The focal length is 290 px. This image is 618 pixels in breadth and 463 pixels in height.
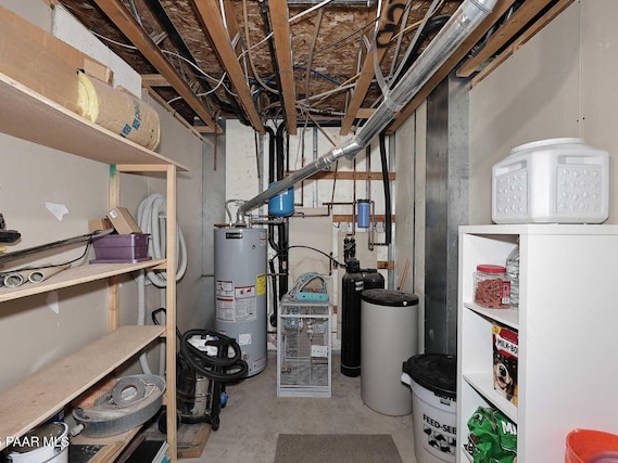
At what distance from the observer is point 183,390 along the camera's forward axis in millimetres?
1986

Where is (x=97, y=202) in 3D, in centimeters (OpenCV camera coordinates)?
(-122, -17, 166)

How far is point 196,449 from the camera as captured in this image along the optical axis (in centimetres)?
181

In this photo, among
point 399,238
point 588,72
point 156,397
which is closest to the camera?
point 588,72

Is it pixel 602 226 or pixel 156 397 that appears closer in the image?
pixel 602 226

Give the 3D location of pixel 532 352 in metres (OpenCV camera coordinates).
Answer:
(0.72, 0.39, 0.93)

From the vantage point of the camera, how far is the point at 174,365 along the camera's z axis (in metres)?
1.72

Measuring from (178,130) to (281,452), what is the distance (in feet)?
8.86

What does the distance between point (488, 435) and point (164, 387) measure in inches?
65.1

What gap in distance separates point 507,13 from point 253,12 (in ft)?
4.49

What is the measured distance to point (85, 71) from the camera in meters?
1.26

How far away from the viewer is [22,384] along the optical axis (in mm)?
1153

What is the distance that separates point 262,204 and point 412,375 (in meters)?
2.08

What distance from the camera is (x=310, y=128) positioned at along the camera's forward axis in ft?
10.9

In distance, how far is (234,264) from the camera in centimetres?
271

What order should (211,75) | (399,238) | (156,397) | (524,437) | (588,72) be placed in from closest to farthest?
(524,437) < (588,72) < (156,397) < (211,75) < (399,238)

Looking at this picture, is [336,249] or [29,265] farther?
[336,249]

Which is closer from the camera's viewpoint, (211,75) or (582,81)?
(582,81)

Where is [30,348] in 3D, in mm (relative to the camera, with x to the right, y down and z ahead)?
(-1216, 513, 1258)

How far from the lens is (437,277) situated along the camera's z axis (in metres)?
2.20

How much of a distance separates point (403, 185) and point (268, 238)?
1568mm

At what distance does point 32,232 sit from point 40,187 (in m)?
0.21

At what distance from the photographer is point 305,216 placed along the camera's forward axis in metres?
3.26
